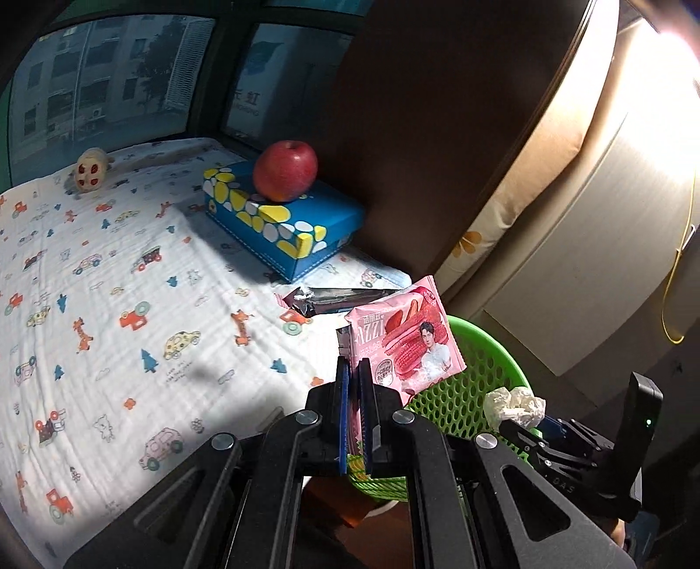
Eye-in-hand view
How far apart are the surface at (466, 108) and the surface at (336, 164) in real space, point to point (centimetres)? No need to be exact. Digits only.
Answer: 23
Can you tell how much farther the camera is from the surface at (530, 359) than from the surface at (325, 442) (centimetres)? No need to be exact. Digits only.
Answer: 58
Compute the depth of the surface at (466, 108) in camera coordinates. Answer in centimetres. No need to be exact. Digits only.
Answer: 28
How far into the scene is the surface at (521, 417), counting from the camera (centimetres)? No need to be exact. Digits only.
Answer: 20
Work out how far the surface at (336, 164) is from the camera's viewpoint. Answer in centimetres. No need to be exact. Digits only.
Answer: 41
How far does the camera sit from the surface at (412, 142) (centimetres)? No need to be exact. Digits only.
Answer: 34
